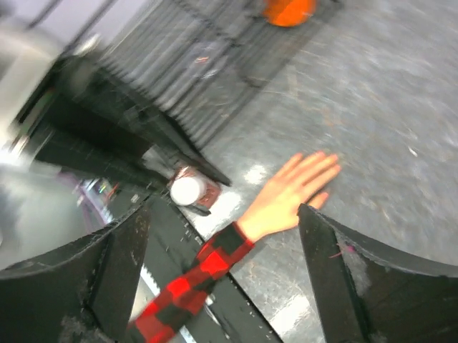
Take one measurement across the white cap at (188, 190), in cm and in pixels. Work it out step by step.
True size ≈ 1.6 cm
Edge pixels: (188, 176), (188, 205)
Size in the image = 205 − 176 = 29 px
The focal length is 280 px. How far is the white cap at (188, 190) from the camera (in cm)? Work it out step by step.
Distance = focal length × true size / size in the image = 280 × 1.6 / 29 = 15.4 cm
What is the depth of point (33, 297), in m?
0.061
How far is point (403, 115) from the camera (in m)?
0.448
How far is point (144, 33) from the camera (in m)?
0.627
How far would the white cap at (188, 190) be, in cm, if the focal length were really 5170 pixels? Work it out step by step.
Distance = focal length × true size / size in the image = 5170 × 1.6 / 29 = 285.2 cm
